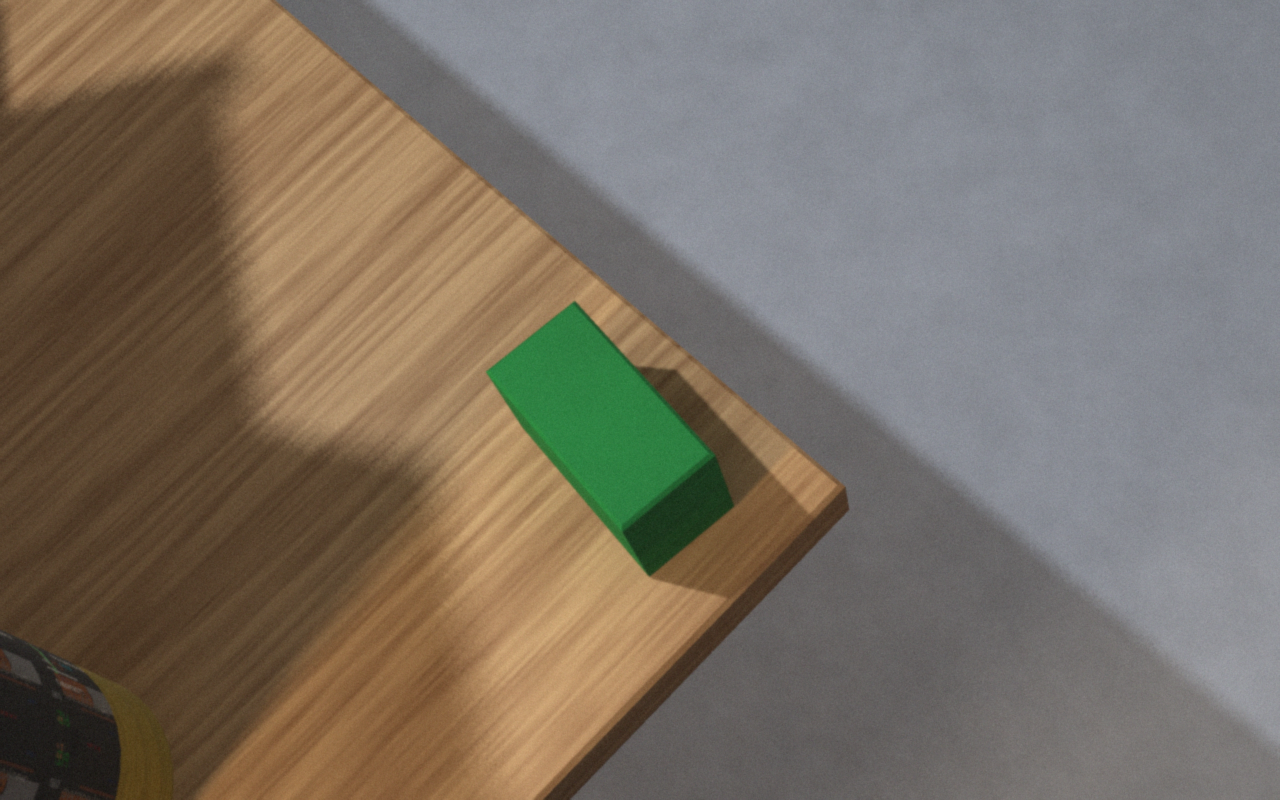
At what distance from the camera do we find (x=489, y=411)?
596 millimetres

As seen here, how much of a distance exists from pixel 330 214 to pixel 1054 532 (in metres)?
0.925

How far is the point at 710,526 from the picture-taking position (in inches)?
22.15

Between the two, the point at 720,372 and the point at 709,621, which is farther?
the point at 720,372

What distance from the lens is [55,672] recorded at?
0.508m

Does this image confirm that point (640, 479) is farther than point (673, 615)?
No

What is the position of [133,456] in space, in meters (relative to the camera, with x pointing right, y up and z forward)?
(-0.194, -0.022, 0.615)

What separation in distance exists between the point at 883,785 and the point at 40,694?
97.3 centimetres

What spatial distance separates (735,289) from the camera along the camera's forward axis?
154.7 cm

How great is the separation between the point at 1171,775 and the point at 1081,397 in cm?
34.0

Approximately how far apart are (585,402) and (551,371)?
0.66 inches

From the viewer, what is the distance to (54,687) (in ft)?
1.635

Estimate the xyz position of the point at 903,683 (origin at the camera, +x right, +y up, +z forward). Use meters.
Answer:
(0.226, -0.244, 1.377)

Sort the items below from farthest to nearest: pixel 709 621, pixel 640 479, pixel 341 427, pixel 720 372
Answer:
pixel 720 372 > pixel 341 427 > pixel 709 621 > pixel 640 479

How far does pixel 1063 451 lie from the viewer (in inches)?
56.30

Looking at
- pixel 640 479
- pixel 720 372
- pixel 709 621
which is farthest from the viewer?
pixel 720 372

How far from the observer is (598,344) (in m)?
0.537

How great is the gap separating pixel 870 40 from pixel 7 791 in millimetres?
1326

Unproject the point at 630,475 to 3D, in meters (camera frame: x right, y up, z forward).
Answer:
(-0.003, -0.024, 0.517)

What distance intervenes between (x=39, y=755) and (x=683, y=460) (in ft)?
0.705

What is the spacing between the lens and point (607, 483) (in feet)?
1.698

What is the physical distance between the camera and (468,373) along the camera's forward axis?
60.3cm

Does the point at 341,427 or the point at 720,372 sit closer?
the point at 341,427
